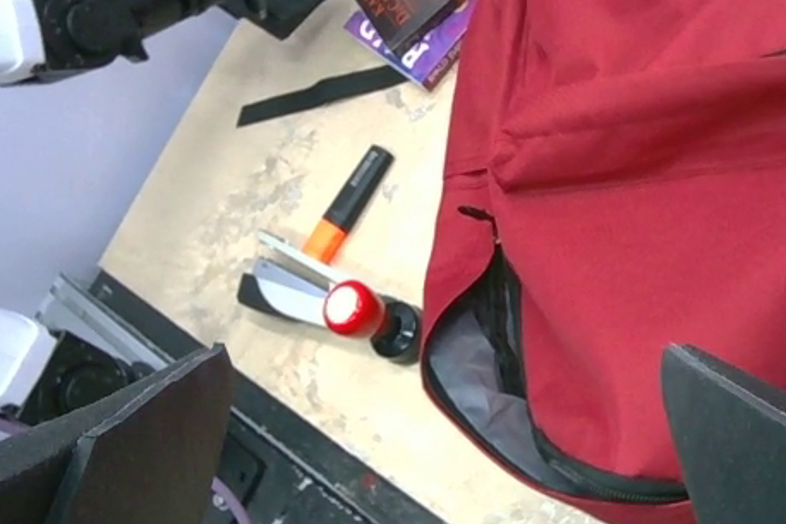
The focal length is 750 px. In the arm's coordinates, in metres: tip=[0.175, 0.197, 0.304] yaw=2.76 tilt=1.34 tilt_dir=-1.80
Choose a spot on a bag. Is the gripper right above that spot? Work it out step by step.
Bag: at (762, 133)
Spot straight below the gripper: (774, 521)
Offset right in the image ≈ 0.048 m
Offset up in the image ≈ 0.164 m
Image right, in the arm's axes = (cos(yaw), sin(yaw)) = (cos(2.76), sin(2.76)) = (-0.928, 0.372)
Image up, in the arm's axes = (-sin(yaw), cos(yaw)) = (-0.372, -0.928)
Move = offset right × image right + offset up × image up = 0.048 × (-0.928, 0.372) + 0.164 × (-0.372, -0.928) = (-0.106, -0.134) m
New position = tip + move = (0.175, 0.197) + (-0.106, -0.134) = (0.069, 0.063) m
Distance to move = √((-0.106)² + (-0.134)²) = 0.171 m
Lined up (within 0.02 m)? 0.171 ≥ 0.02, so no
